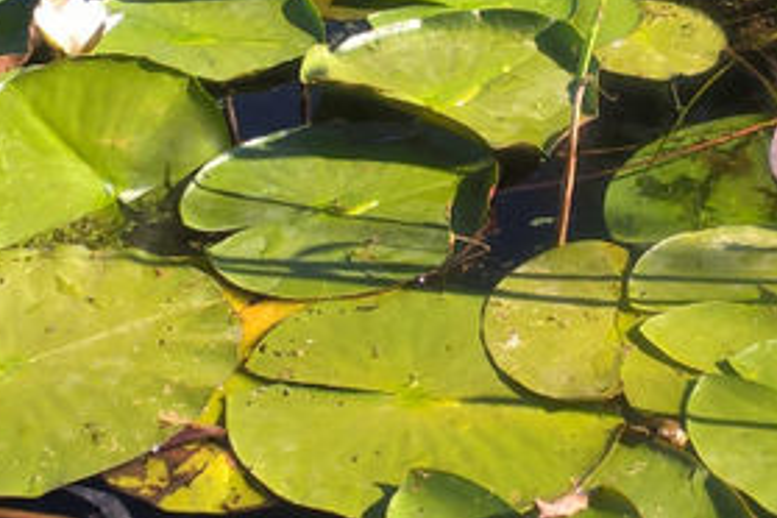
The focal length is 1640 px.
1. Looking at this photo, what's the depth of the green lily pad located at 396,407 in cm?
It's roughly 84.9 centimeters from the lens.
2. Let me know the length of the green lily pad located at 396,407. (in cm)
close to 20.0 centimeters
